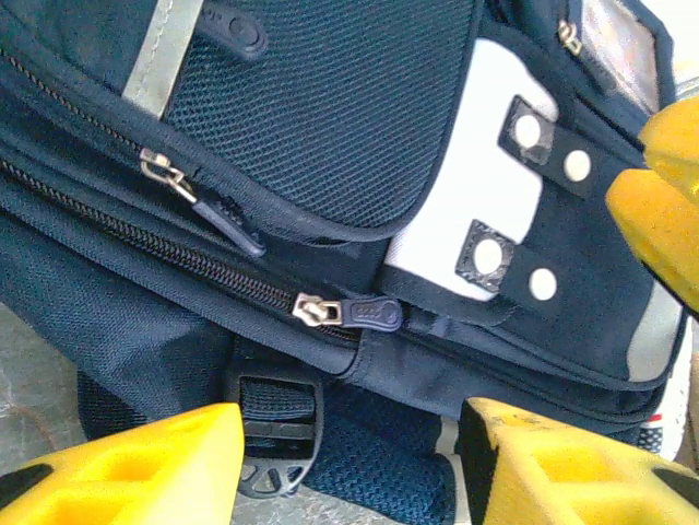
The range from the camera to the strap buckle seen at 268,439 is 13.5 centimeters.
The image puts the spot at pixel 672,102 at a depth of 27.3 centimeters.
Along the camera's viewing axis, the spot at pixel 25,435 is 13.1 centimeters out.
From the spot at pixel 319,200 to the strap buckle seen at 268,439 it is 7.7 centimeters.
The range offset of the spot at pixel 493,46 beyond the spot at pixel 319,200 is 4.8 centimeters.
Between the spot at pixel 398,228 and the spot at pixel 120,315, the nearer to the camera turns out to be the spot at pixel 120,315.
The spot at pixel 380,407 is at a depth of 16.8 centimeters.
